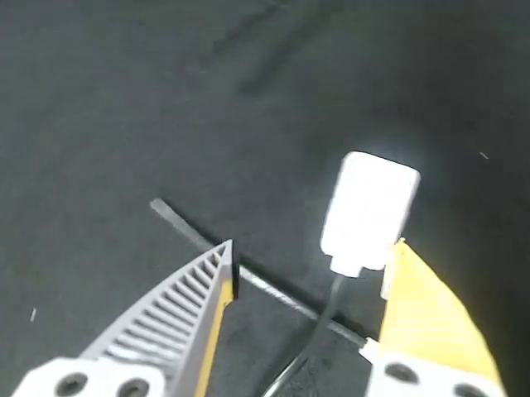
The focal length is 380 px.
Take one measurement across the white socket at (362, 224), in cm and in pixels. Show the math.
Real span ≈ 5.9 cm
Opposite edges: (346, 275), (384, 159)
Apparent span = sqrt((384 - 346)^2 + (275 - 159)^2) = 122 px
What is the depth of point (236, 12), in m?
0.196
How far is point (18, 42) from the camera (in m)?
0.212
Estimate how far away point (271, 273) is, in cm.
19.3
